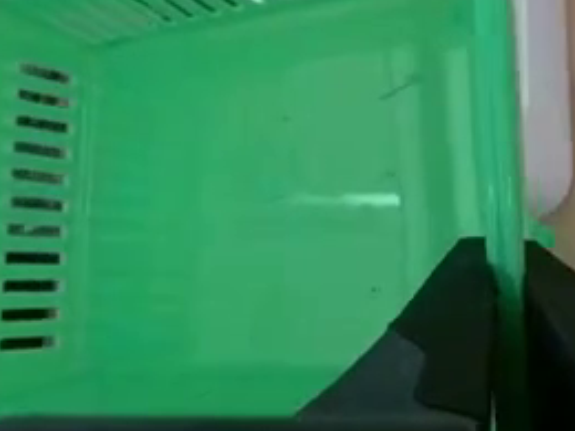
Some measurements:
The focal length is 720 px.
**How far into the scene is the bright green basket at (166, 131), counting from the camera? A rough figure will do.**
Close to 21 cm.

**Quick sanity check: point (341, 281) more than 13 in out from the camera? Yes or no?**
No.

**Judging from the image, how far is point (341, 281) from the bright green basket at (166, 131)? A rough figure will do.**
Somewhere around 7 cm.

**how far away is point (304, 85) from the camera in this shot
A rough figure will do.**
It's roughly 19 cm from the lens.

